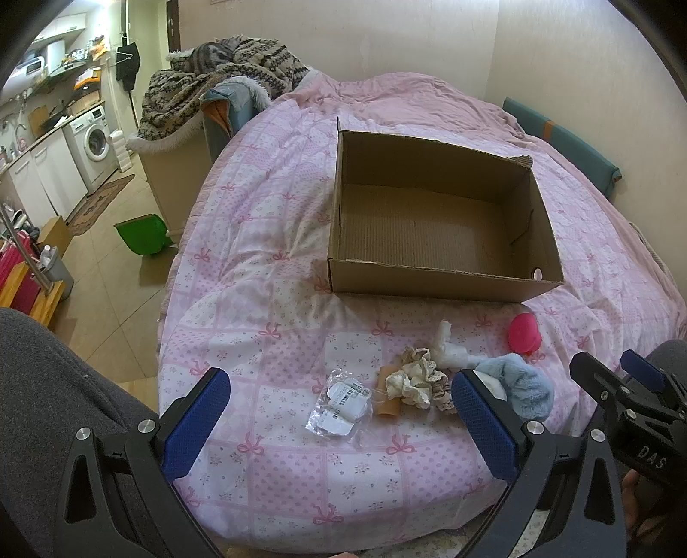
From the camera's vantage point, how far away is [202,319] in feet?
0.925

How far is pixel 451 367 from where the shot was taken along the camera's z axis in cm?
24.3

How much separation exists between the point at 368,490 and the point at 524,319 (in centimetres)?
24.6

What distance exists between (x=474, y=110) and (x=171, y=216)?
154.7 cm

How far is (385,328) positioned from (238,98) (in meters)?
0.581

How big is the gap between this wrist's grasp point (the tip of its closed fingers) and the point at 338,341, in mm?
146

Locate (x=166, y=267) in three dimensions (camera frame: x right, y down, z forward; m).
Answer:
(-0.760, -0.107, 0.976)

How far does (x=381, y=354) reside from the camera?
0.882 feet

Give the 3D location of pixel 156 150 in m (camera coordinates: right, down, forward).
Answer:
(-0.579, -0.447, 0.593)

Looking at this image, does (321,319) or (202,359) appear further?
(321,319)

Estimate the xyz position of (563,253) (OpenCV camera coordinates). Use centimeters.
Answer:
(45.3, -7.9, 39.3)

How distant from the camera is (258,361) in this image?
0.848 ft

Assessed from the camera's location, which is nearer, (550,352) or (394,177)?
(550,352)

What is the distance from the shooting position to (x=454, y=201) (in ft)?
1.238

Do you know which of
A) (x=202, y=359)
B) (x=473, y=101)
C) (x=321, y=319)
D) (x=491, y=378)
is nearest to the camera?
(x=491, y=378)

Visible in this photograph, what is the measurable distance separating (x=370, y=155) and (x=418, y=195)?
0.105m

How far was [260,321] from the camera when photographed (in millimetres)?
289

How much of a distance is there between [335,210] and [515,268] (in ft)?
0.953

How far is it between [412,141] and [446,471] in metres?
0.365

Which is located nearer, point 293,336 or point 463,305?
point 293,336

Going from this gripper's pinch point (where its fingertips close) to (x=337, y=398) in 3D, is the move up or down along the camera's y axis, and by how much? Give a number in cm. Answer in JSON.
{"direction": "down", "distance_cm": 6.1}

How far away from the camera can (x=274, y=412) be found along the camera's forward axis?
21.9cm

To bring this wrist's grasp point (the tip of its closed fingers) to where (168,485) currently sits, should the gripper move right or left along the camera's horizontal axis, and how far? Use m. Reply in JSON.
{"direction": "left", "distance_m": 0.042}

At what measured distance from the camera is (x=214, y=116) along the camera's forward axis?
1.424ft

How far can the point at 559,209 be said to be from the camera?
1.709 ft

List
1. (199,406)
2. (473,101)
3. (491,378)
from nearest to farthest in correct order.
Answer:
(199,406) < (491,378) < (473,101)

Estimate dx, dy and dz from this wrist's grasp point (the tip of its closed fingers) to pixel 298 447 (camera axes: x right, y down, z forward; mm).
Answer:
(-36, 98, 66)
